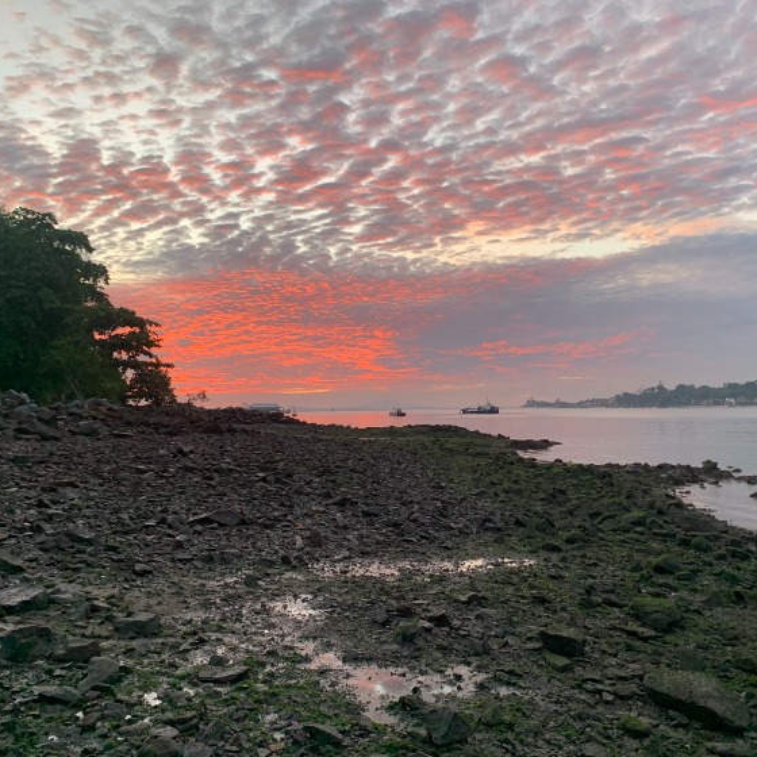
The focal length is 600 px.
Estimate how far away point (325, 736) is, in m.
4.590
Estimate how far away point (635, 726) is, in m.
5.203
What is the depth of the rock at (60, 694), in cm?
460.2
